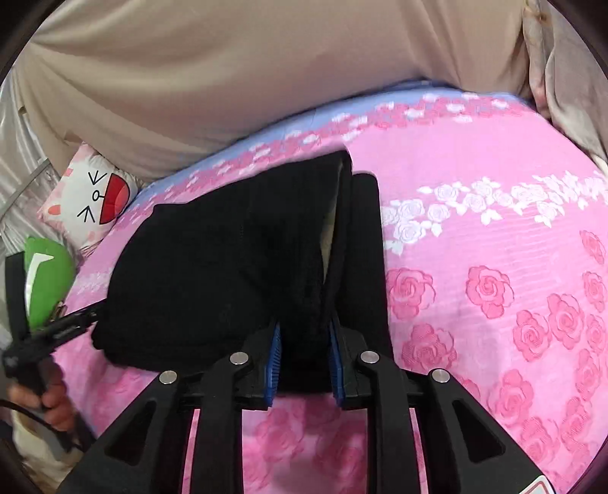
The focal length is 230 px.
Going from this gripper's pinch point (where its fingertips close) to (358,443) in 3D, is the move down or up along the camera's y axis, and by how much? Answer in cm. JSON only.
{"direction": "down", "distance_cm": 5.7}

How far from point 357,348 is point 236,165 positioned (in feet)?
1.442

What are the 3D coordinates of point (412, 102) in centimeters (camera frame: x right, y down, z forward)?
(20.3, -28.9, 34.3)

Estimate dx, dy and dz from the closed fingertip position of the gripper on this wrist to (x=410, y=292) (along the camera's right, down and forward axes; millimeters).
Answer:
(64, -14, 4)

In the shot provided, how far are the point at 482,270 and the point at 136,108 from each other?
2.312ft

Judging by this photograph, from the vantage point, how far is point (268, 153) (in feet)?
1.337

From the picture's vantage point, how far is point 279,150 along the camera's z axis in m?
0.396

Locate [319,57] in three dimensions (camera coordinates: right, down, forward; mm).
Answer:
(26, -356, 314)

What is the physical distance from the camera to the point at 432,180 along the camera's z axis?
0.192 m

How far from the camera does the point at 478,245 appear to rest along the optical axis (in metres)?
0.131

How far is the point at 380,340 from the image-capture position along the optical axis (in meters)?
0.117

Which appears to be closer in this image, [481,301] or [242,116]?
[481,301]

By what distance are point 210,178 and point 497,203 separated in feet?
1.574

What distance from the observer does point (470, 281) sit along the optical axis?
11.9cm

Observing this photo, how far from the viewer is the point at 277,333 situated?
0.098 meters

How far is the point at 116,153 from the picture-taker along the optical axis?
537 mm

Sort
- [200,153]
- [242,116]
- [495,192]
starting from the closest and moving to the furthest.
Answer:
[495,192] → [242,116] → [200,153]

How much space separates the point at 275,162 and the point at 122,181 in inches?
26.68

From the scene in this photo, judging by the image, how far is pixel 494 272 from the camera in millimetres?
114

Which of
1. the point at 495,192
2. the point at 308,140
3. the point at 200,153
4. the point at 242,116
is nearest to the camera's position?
the point at 495,192

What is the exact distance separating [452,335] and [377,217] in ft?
0.320

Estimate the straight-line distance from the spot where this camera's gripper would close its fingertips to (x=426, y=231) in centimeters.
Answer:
10.8

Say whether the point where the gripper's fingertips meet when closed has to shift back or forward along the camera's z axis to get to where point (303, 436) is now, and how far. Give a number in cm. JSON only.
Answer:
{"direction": "back", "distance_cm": 3.1}

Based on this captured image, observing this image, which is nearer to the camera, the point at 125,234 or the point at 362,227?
the point at 362,227

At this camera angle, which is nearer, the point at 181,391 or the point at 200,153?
the point at 181,391

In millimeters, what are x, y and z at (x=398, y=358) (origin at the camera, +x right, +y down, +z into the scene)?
(50, 55, 110)

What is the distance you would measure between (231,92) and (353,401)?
20.32 inches
